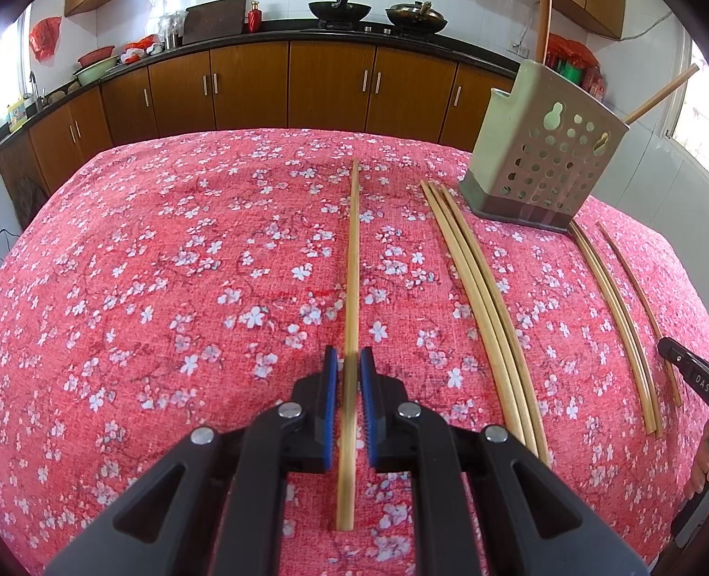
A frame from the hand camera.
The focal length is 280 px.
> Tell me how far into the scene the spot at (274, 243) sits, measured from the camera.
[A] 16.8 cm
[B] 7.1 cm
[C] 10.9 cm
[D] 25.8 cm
[A]
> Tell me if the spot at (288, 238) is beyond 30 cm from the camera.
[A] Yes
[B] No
[B]
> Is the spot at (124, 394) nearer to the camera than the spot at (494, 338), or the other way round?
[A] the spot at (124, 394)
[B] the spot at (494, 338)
[A]
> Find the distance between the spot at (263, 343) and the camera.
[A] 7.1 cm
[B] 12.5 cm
[B]
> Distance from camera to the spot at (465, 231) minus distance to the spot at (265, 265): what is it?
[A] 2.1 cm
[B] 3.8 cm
[B]
